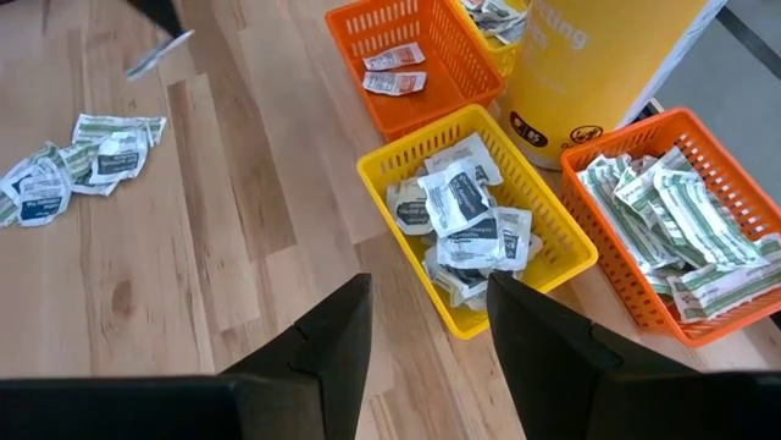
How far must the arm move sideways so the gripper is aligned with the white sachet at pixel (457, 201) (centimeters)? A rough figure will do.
3 cm right.
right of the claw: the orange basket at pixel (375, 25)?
No.
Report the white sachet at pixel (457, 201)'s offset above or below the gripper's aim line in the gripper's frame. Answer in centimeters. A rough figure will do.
The TCP, moving up or down in gripper coordinates to center on the white sachet at pixel (457, 201), needs to go 4 cm down.
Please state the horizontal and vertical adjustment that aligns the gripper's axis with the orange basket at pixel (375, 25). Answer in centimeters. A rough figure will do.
It's 3 cm left and 10 cm up in the gripper's frame.
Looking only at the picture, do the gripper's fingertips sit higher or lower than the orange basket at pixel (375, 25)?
In the picture, the gripper's fingertips appear lower than the orange basket at pixel (375, 25).
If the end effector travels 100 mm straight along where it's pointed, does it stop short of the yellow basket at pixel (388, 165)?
Yes.
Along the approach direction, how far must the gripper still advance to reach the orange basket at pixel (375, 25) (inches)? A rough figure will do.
I'd say 13 in.
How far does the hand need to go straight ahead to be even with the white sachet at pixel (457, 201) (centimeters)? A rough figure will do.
It's 19 cm.
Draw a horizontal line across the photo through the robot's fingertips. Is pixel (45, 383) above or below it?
In the photo, pixel (45, 383) is below the robot's fingertips.
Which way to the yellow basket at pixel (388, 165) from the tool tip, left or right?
Going by the photo, left.
